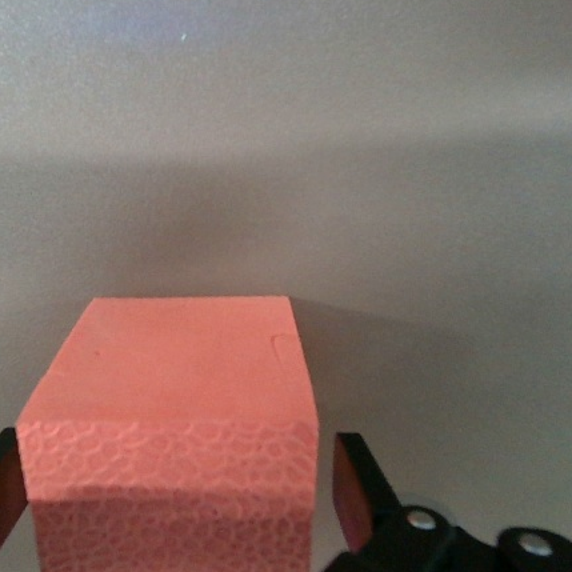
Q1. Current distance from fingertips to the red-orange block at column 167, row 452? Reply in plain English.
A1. It measures 69 millimetres.

